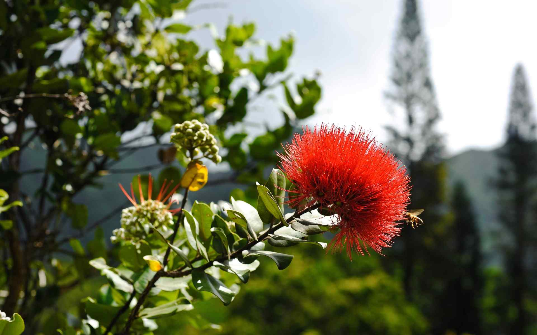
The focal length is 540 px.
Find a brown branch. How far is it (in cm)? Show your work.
Location: (158, 273)
Edges: (125, 334), (187, 187)
Size in pixels = √((187 - 125)² + (334 - 187)²) = 160 px
Physical size ≈ 9.6 cm
Distance from the camera = focal length · physical size / size in pixels = 540 · 9.6 / 160 = 32.4 cm
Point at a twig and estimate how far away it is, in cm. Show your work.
Location: (202, 267)
Edges: (121, 333), (318, 204)
Size in pixels = √((318 - 121)² + (333 - 204)²) = 235 px
Physical size ≈ 14.1 cm
Distance from the camera = focal length · physical size / size in pixels = 540 · 14.1 / 235 = 32.4 cm
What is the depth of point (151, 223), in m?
0.337
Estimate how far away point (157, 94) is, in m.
0.408
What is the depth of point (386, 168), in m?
0.326
